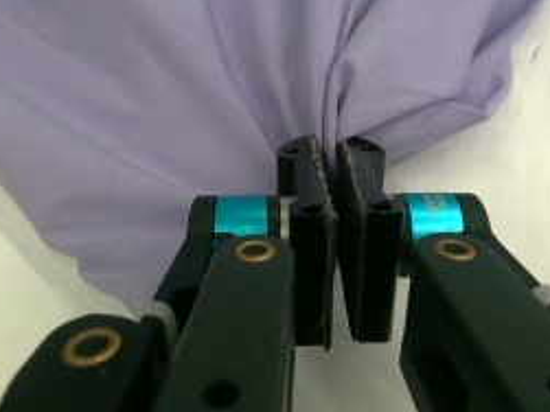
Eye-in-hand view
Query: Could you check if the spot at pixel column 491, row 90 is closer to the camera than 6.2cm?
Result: no
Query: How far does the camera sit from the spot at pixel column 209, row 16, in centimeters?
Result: 12.0
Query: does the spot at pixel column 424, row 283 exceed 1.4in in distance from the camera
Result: yes
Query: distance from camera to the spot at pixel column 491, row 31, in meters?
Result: 0.119
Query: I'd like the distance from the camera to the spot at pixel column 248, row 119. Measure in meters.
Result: 0.109
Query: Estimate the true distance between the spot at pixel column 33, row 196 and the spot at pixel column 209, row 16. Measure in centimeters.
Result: 6.1
